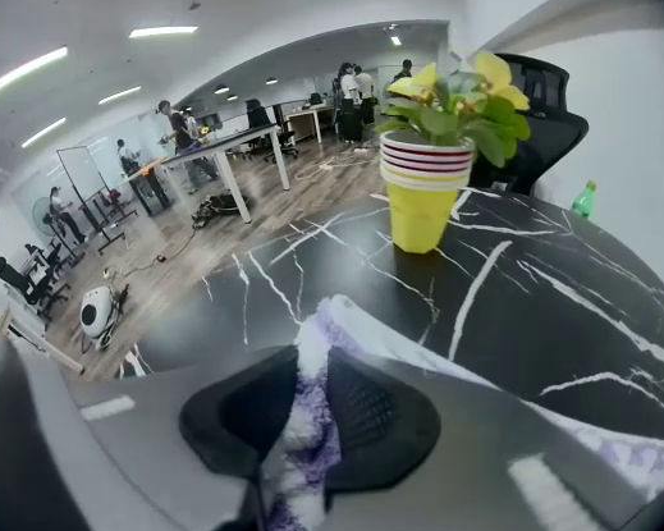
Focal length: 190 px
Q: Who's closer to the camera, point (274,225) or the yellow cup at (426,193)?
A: It looks like the yellow cup at (426,193) is nearer.
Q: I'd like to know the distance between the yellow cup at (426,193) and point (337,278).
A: Best guess: 0.105 m.
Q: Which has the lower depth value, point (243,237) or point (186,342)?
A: Pretty sure it's point (186,342).
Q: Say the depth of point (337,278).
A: Depth: 0.180 m.
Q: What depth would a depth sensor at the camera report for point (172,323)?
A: 0.161 m.
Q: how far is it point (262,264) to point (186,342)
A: They're about 0.111 m apart.
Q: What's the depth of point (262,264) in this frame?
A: I'd say 0.207 m.
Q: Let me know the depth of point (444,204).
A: Somewhere near 0.140 m.
